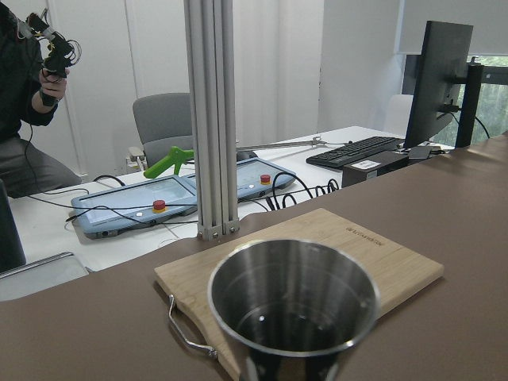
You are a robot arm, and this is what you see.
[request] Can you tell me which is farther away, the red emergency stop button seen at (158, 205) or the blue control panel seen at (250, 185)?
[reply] the blue control panel
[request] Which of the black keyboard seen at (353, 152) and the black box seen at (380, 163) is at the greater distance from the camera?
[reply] the black keyboard
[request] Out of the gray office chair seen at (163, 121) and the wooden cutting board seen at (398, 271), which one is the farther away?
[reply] the gray office chair
